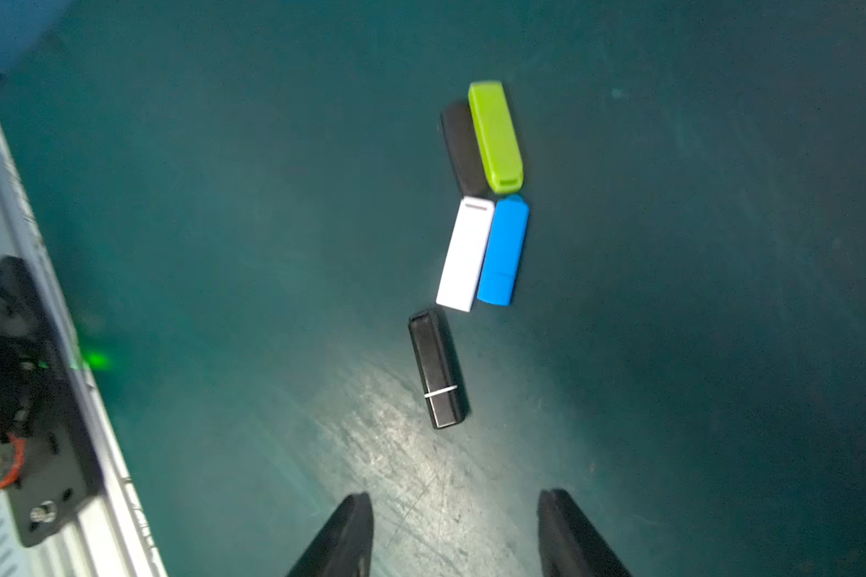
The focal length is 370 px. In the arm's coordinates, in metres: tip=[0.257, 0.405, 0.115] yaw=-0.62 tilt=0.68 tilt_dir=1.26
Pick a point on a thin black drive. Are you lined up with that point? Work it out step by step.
Thin black drive: pixel (442, 392)
Where the gripper would land, going straight down: (494, 457)
Error right in the picture ~ -0.025 m
Error up in the picture ~ 0.030 m
Picture right, in the arm's axes = (cos(yaw), sin(yaw)) = (cos(-0.62), sin(-0.62)) = (0.814, -0.581)
Picture up, in the arm's axes = (-sin(yaw), cos(yaw)) = (0.581, 0.814)
Move = error right * picture right + error up * picture up = -0.025 * (0.814, -0.581) + 0.030 * (0.581, 0.814) = (-0.003, 0.039) m
Target = tip + move = (0.257, 0.405) + (-0.003, 0.039) = (0.254, 0.444) m
Distance to move = sqrt((-0.003)**2 + 0.039**2) = 0.039 m
Lined up (within 0.02 m)? 0.039 >= 0.02, so no
